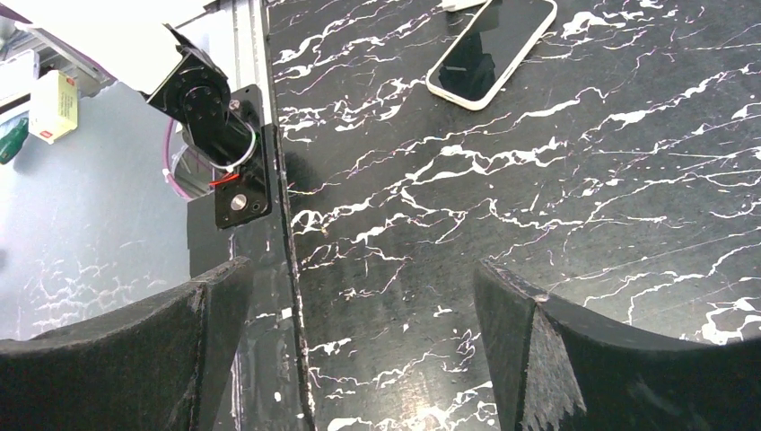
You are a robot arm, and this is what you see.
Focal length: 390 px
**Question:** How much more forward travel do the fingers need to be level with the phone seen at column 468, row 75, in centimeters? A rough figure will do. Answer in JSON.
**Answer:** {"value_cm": 30}

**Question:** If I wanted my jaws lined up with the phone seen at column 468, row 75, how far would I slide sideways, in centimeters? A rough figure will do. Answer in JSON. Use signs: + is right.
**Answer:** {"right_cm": 11}

